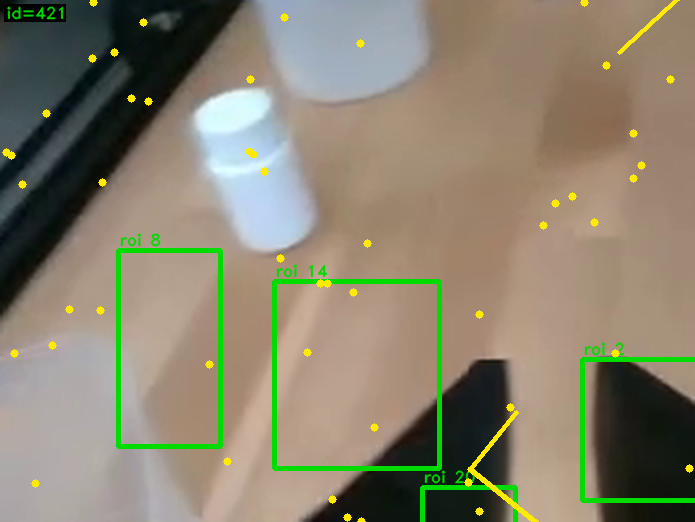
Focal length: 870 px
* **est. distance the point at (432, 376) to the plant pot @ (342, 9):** 0.223 metres
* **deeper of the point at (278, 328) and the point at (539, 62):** The point at (539, 62)
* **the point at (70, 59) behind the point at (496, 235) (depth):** 2.136 metres
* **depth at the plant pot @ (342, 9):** 0.467 metres
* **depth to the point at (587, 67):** 0.479 metres
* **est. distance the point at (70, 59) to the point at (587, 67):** 2.280 metres
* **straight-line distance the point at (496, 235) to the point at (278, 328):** 0.106 metres
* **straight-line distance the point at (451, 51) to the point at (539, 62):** 0.060 metres
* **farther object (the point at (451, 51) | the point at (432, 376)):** The point at (451, 51)
